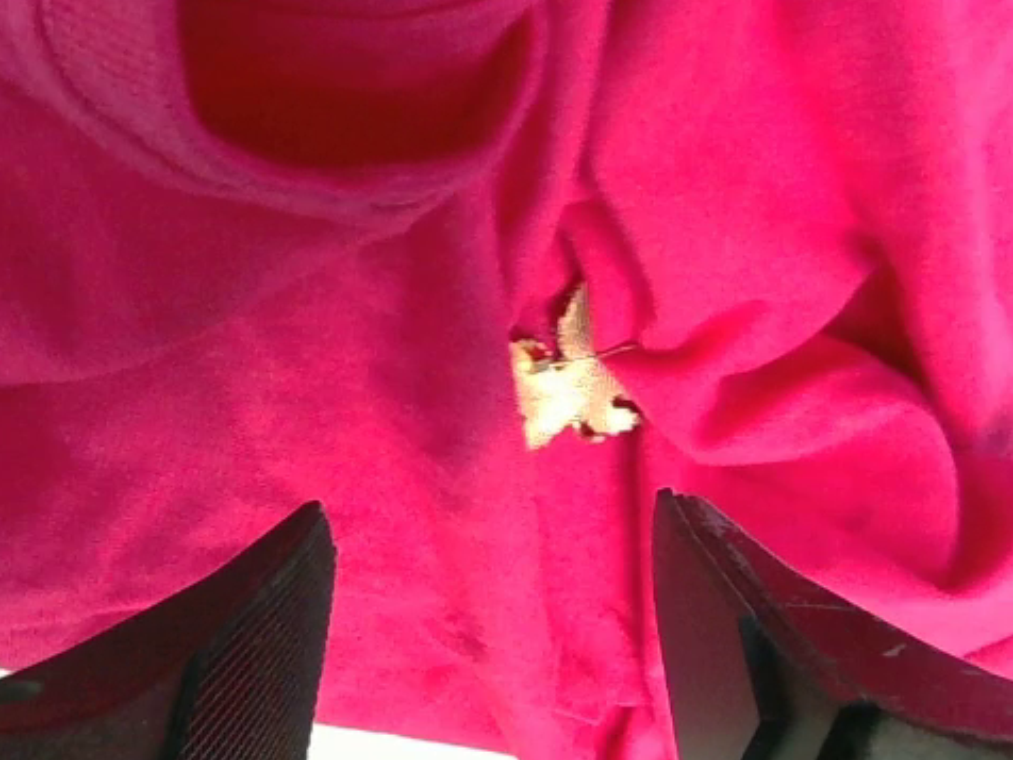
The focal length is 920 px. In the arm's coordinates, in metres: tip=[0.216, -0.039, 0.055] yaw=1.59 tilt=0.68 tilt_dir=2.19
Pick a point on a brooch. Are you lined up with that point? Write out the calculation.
Brooch: at (569, 390)
Spot straight below the gripper: (412, 431)
Gap right in the picture ≈ 0.041 m
Gap up in the picture ≈ -0.006 m, after correcting for the viewing angle (in raw pixels, the point is above the landing spot)
Picture right, in the arm's axes = (cos(yaw), sin(yaw)) = (cos(1.59), sin(1.59)) = (-0.019, 1.000)
Picture up, in the arm's axes = (-sin(yaw), cos(yaw)) = (-1.000, -0.019)
Move = gap right × picture right + gap up × picture up = 0.041 × (-0.019, 1.000) + (-0.006) × (-1.000, -0.019) = (0.005, 0.041) m
Goal = tip + move = (0.216, -0.039) + (0.005, 0.041) = (0.221, 0.002) m
Length of the move = √(0.005² + 0.041²) = 0.041 m
Lined up (within 0.02 m)? 0.041 ≥ 0.02, so no
